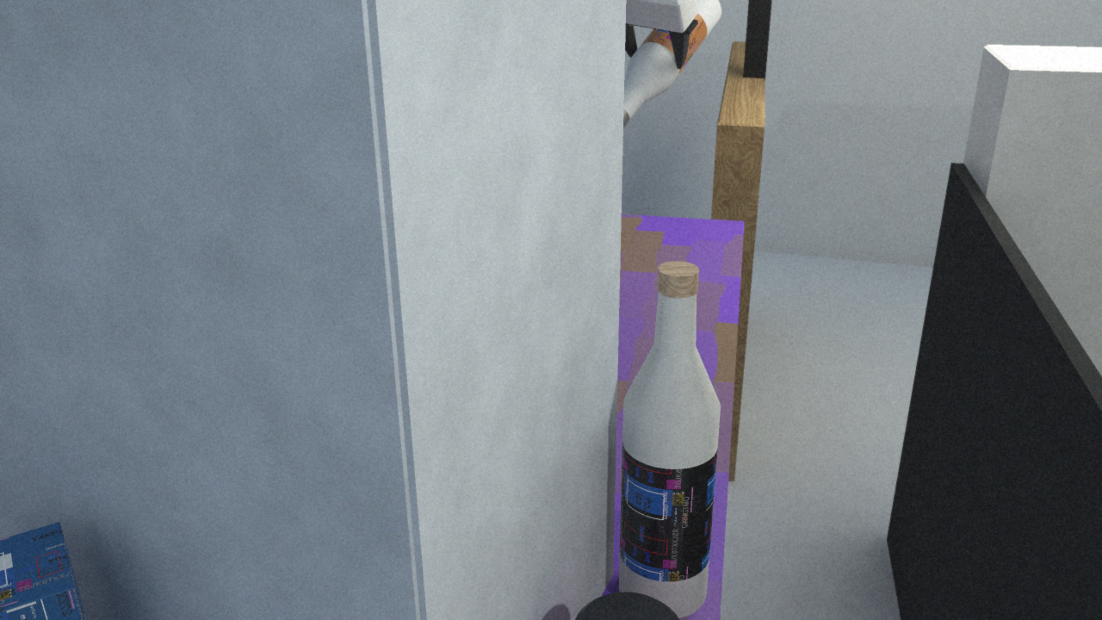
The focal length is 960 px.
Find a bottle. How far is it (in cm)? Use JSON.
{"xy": [670, 456], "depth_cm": 73.6}
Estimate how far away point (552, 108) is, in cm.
56.4
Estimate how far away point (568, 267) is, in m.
0.631
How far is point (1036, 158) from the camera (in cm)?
140.5
